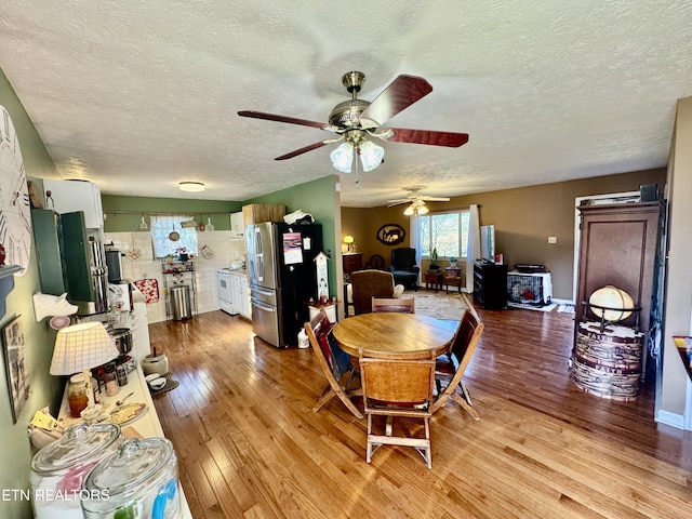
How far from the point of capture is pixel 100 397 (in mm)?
1772

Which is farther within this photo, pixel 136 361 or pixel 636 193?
pixel 636 193

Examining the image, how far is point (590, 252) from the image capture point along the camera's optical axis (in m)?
2.78

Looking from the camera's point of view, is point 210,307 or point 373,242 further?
point 373,242

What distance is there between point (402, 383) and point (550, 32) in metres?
1.94

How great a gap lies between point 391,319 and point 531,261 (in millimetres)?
4507

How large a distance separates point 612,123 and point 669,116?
346mm

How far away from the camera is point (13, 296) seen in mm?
1108

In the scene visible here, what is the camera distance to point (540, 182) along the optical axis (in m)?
5.16

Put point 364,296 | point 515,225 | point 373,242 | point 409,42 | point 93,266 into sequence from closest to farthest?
point 409,42 < point 93,266 < point 364,296 < point 515,225 < point 373,242

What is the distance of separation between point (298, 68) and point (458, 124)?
1.41 m

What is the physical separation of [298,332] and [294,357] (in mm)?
460

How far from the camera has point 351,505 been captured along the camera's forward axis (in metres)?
1.57

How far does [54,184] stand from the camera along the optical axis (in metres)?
2.07

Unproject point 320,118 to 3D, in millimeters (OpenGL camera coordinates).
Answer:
(-183, 1019, -2016)

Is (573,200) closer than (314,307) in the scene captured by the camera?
No

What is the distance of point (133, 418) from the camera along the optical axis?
1.49 m

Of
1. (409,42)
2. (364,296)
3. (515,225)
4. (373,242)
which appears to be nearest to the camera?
(409,42)

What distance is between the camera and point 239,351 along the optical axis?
3.82 meters

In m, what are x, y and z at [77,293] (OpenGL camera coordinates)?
(-1.74, -0.22, -1.81)

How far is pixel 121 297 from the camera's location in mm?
2719

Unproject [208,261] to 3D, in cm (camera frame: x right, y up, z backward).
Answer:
(-289, -3, -585)

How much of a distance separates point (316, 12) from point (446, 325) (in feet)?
7.58
